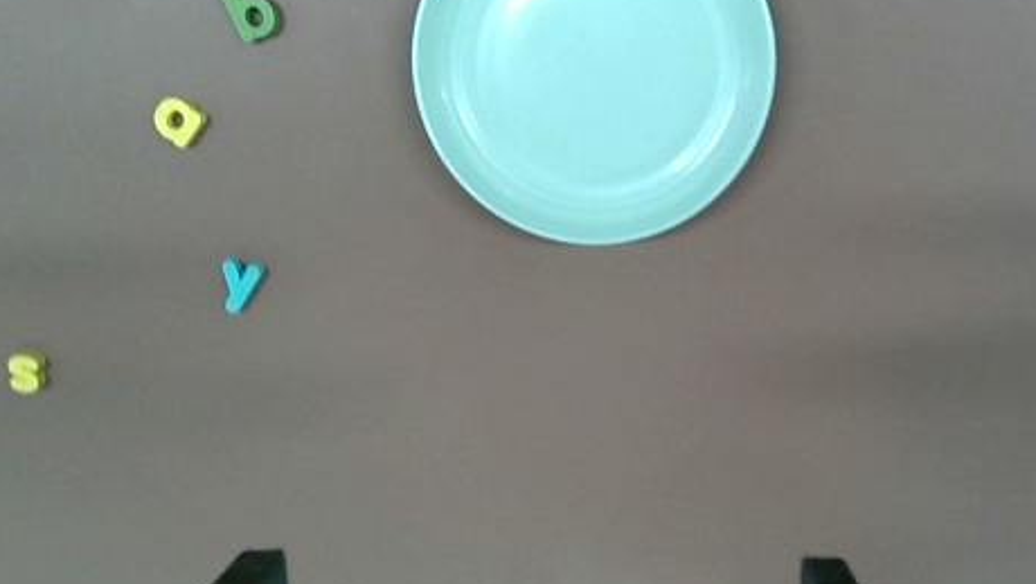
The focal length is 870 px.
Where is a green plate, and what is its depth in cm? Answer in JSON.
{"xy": [595, 59], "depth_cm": 49.3}
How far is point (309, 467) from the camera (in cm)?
57.1
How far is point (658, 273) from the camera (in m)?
0.527
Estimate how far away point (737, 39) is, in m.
0.479
